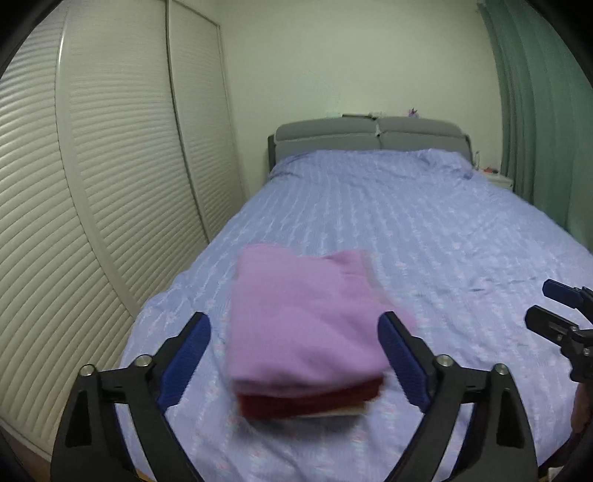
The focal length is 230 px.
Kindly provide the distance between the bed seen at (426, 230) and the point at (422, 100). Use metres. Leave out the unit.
1.878

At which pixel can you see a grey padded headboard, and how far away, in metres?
(371, 137), 1.677 m

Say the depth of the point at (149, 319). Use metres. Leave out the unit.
0.472

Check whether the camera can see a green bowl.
No

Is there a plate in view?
No

